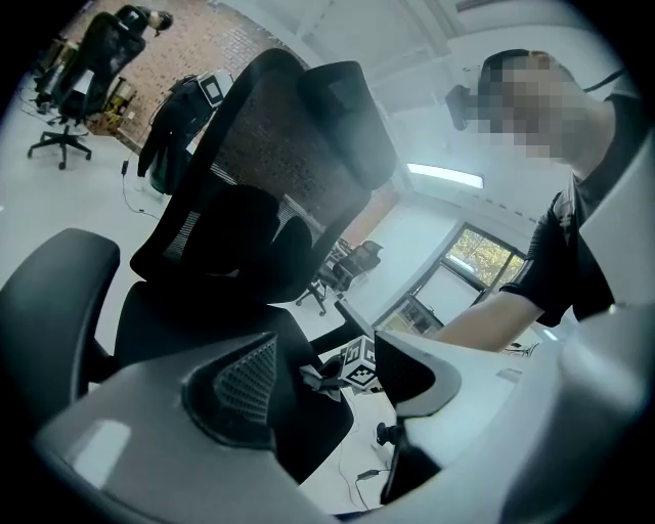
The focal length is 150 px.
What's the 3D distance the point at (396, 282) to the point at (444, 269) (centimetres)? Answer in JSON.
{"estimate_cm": 89}
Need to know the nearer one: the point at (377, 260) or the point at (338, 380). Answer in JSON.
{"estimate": "point at (338, 380)"}
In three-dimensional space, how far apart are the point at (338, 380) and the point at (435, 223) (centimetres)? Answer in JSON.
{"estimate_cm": 301}
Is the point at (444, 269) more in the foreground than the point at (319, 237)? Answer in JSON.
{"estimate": false}
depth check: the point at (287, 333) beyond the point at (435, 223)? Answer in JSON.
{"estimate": false}
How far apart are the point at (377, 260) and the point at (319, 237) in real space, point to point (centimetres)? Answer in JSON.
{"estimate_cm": 171}
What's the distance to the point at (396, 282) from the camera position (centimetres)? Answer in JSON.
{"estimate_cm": 248}
